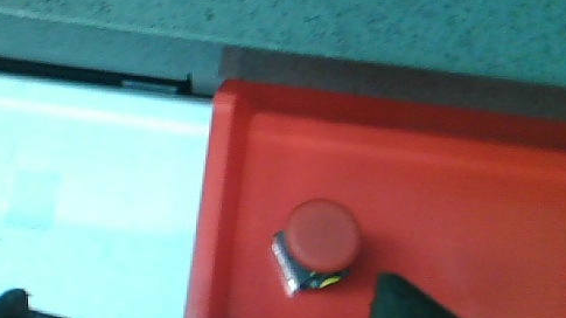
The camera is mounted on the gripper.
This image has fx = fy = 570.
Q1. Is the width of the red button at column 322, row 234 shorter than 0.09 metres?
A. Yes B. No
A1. A

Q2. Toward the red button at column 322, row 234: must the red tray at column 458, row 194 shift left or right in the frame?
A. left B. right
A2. A

